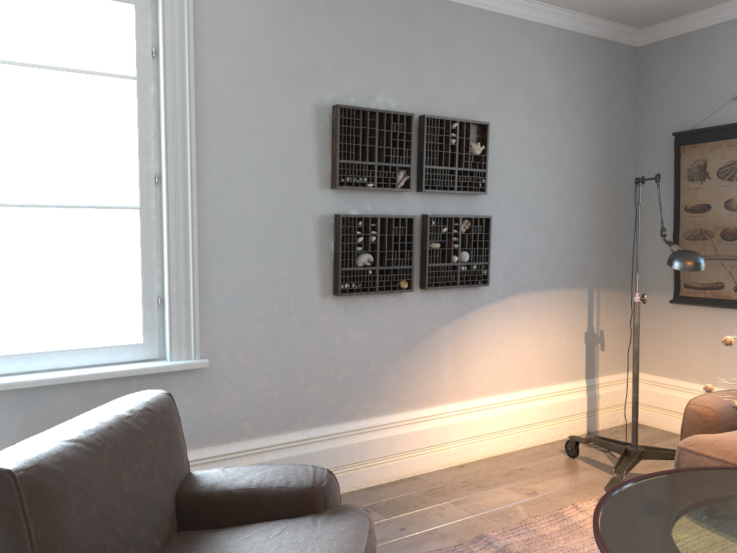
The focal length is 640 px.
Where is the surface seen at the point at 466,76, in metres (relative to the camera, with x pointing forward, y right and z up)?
(3.68, 0.56, 1.13)

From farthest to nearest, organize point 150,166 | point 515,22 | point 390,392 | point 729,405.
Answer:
point 515,22 → point 390,392 → point 729,405 → point 150,166

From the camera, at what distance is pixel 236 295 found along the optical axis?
118 inches

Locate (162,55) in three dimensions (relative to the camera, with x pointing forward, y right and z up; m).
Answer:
(2.77, -0.89, 0.94)

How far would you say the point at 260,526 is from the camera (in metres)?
1.99

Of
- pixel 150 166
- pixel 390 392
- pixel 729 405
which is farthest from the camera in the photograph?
pixel 390 392

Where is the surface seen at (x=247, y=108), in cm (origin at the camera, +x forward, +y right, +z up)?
(299, -57, 77)

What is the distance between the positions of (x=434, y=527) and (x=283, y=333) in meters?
1.15

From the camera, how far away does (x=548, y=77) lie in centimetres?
403

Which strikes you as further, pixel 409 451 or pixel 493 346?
pixel 493 346

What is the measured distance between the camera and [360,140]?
324 centimetres

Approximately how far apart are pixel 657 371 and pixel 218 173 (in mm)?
3289

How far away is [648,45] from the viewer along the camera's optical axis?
174 inches

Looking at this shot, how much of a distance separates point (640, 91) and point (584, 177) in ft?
2.71

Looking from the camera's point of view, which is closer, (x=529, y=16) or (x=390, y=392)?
(x=390, y=392)

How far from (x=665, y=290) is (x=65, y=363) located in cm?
372

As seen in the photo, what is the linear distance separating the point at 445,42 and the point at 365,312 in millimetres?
1590

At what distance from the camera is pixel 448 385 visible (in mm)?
3704

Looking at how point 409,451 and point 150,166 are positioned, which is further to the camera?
point 409,451

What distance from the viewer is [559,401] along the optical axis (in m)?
4.16

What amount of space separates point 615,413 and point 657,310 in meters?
0.77

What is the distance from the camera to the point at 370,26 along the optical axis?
10.9 feet

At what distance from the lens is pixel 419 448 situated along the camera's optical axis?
11.7 feet
